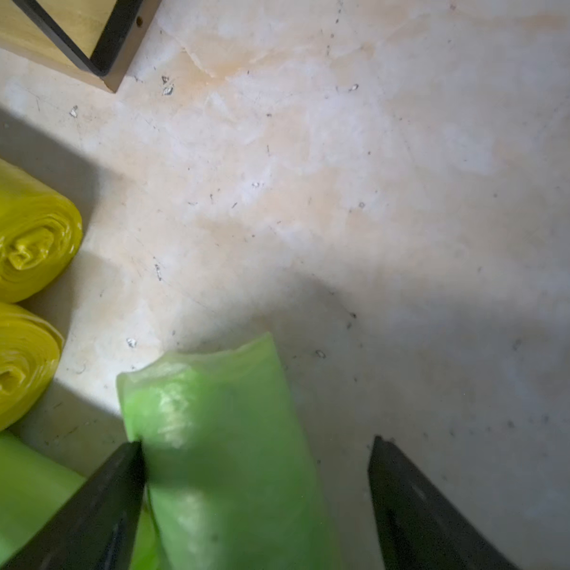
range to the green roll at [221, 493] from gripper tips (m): 0.015
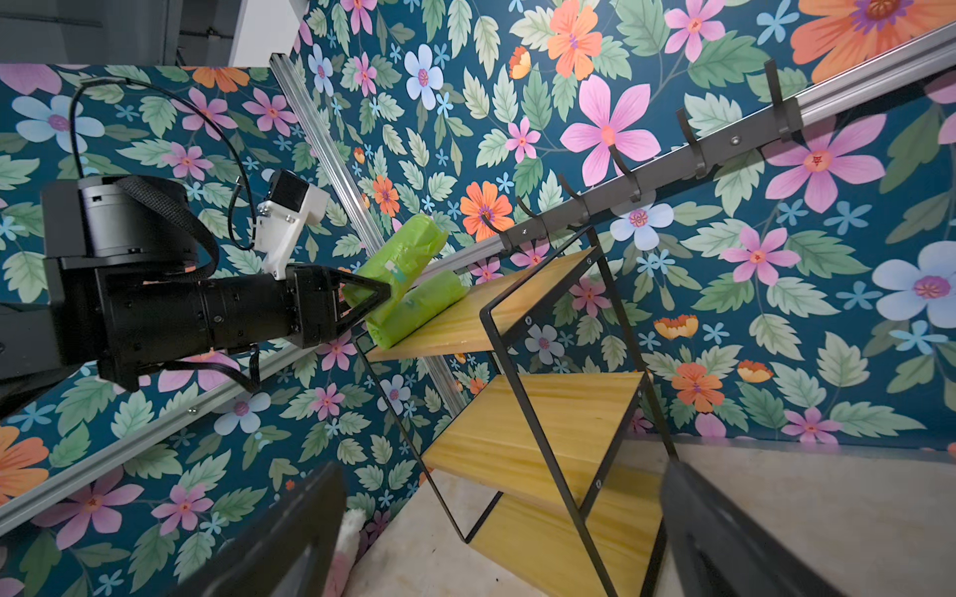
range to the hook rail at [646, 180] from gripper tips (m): 0.431
